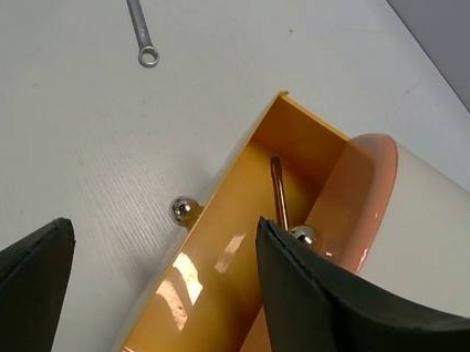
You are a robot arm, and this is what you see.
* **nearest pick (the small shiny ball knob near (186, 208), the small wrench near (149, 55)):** small shiny ball knob
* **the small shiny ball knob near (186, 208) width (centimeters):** 2.2
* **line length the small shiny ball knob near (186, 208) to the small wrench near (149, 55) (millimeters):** 268
